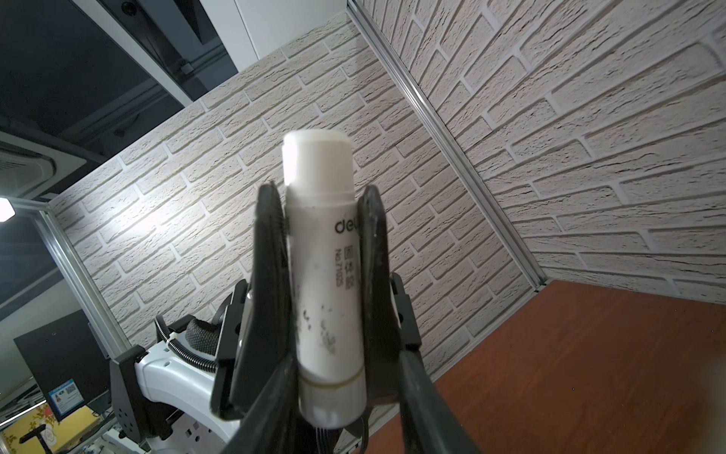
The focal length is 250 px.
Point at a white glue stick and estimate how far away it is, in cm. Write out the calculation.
Location: (321, 213)
Edge pixels: (315, 130), (336, 428)
Apparent size = sqrt((336 - 315)**2 + (428 - 130)**2) = 299 px
True size ~ 8.9 cm
Depth = focal length * true size / apparent size = 250 * 8.9 / 299 = 7.4 cm
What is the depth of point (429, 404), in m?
0.068
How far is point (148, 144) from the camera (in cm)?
71.0
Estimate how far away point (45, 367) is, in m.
0.658
